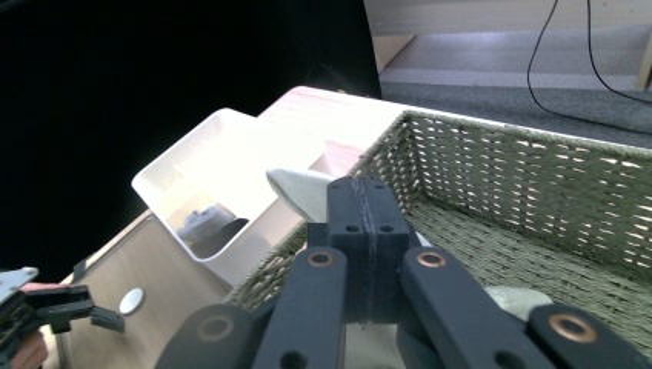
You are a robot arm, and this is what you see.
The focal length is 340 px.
**Question:** For pixel <517, 100> and pixel <300, 162>, whose distance to the camera is larger?
**Answer:** pixel <517, 100>

**Question:** Could you estimate how far pixel <374, 114> is from the camera?
**Answer:** roughly 0.539 metres

**Question:** Report the depth value at pixel <54, 108>.
**Answer:** roughly 1.037 metres

**Question:** Say whether pixel <389, 242> is located less than 0.19 metres from the camera that shot this.
**Answer:** yes

